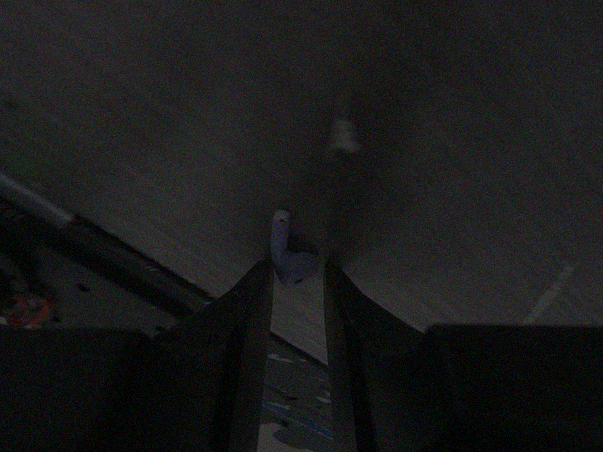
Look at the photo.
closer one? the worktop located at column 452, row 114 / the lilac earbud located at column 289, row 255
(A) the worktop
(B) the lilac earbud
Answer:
A
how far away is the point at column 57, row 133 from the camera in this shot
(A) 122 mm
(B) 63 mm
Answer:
A
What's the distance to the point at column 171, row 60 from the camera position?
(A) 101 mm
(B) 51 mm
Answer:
A
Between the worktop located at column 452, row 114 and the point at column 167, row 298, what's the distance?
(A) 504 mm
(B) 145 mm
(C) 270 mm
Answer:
B
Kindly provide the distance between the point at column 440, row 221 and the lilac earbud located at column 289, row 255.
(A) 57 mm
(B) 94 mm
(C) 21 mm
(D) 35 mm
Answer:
A
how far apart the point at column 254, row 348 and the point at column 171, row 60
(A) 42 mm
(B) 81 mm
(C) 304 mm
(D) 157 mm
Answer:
B
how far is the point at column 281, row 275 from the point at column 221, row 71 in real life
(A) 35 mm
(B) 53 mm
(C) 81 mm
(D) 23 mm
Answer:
C
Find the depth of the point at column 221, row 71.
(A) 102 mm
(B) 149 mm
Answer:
A
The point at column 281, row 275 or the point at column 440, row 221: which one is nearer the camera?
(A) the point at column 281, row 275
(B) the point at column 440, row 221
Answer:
B
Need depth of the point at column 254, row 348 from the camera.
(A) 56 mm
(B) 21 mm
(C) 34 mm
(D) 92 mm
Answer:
D
